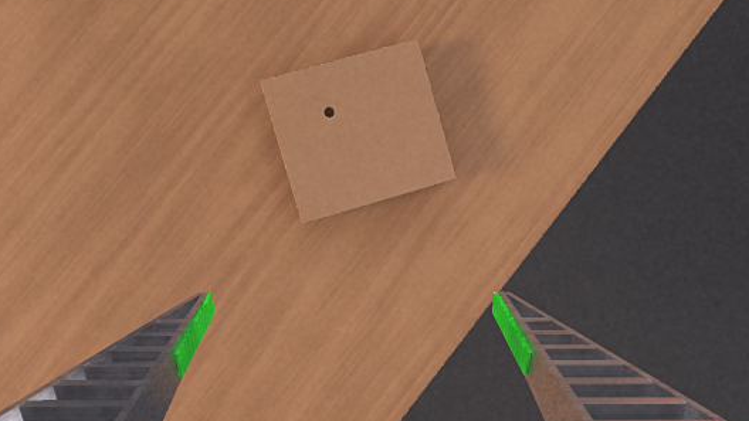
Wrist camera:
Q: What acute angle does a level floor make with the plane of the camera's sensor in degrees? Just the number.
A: 8
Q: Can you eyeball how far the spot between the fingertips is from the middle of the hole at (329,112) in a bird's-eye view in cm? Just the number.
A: 8.5
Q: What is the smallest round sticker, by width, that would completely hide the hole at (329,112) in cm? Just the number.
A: 0.7
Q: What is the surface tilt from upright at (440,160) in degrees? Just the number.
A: 90
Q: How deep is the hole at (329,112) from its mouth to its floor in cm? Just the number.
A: 1.0
